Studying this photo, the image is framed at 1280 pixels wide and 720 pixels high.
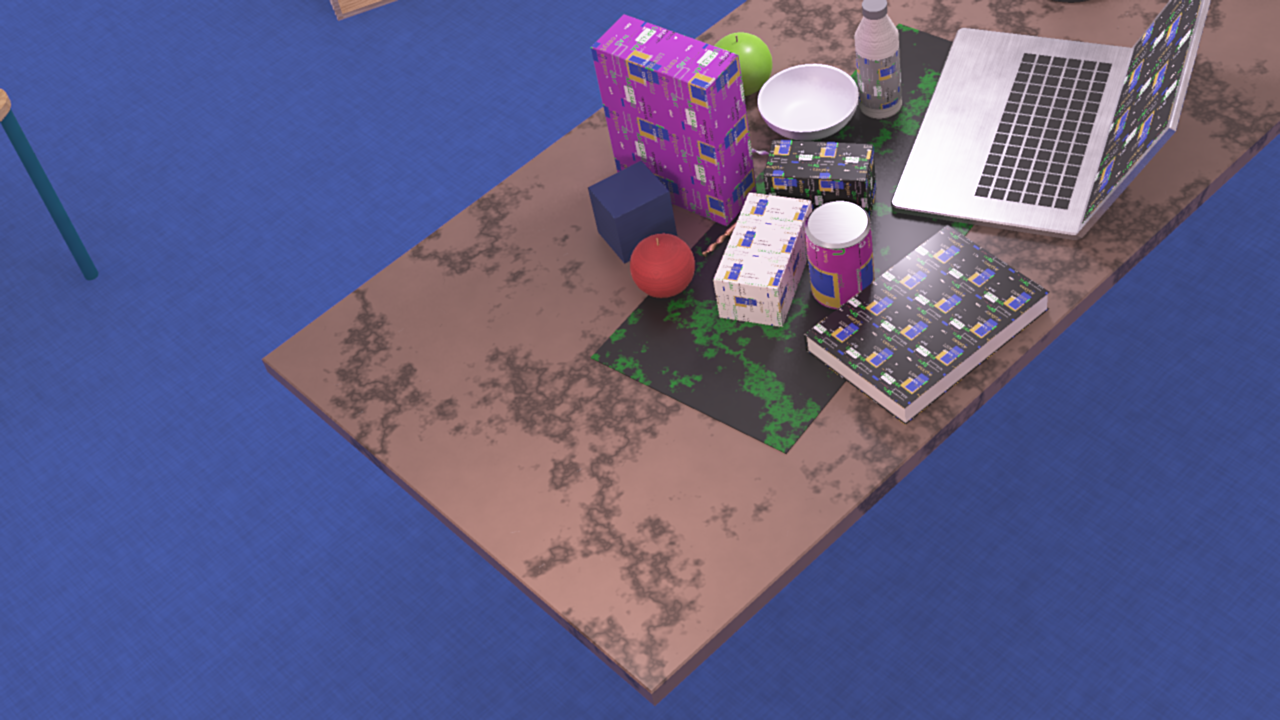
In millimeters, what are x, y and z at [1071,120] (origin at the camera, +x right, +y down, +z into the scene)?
(529, -294, 2256)

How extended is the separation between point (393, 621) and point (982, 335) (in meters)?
1.293

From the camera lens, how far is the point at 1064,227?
214.2 centimetres

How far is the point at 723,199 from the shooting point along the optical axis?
86.87 inches

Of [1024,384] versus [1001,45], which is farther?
[1024,384]

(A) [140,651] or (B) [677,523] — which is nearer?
(B) [677,523]

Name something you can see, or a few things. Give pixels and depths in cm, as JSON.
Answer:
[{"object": "box", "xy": [677, 115], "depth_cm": 214.2}]

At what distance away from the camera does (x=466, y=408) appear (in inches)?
83.21

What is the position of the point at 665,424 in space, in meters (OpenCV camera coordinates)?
(0.028, 0.072, 2.055)

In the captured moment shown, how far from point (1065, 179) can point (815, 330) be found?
1.239 ft

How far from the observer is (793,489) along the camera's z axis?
6.469ft

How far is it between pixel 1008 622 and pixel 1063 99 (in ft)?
2.920

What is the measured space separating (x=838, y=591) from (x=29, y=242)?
1.837 metres

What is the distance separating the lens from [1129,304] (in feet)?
10.407

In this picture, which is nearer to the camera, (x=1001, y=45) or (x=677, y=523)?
(x=677, y=523)

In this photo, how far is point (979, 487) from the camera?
296.9 cm

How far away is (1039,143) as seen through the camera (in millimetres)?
2238

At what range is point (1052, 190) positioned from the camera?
85.92 inches
